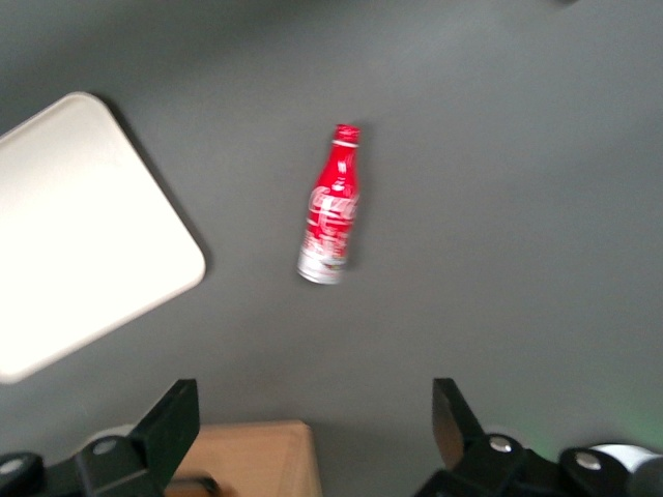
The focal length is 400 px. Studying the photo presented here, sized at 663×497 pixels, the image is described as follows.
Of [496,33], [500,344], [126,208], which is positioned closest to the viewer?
[496,33]

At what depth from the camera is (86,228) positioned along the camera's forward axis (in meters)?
0.514

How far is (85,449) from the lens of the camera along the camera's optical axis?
9.7 cm

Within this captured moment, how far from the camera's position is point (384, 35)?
0.455 m

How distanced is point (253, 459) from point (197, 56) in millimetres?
517

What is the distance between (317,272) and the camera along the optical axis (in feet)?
1.603

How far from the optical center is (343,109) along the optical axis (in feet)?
1.566

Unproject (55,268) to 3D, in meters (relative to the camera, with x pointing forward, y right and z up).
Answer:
(0.530, -0.377, -0.026)

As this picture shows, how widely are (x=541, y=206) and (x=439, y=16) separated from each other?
262mm

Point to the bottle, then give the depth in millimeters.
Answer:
(333, 206), 463 millimeters

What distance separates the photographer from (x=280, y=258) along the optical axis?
528 millimetres

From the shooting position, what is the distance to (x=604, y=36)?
17.88 inches

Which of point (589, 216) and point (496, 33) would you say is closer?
point (496, 33)

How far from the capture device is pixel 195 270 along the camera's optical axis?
52.9 centimetres

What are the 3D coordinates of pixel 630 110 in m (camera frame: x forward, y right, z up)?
(0.476, 0.354, 0.167)

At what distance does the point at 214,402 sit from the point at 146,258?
0.234 metres

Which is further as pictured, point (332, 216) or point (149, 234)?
point (149, 234)

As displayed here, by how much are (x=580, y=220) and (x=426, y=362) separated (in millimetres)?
280

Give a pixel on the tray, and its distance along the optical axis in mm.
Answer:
(83, 228), 514 mm
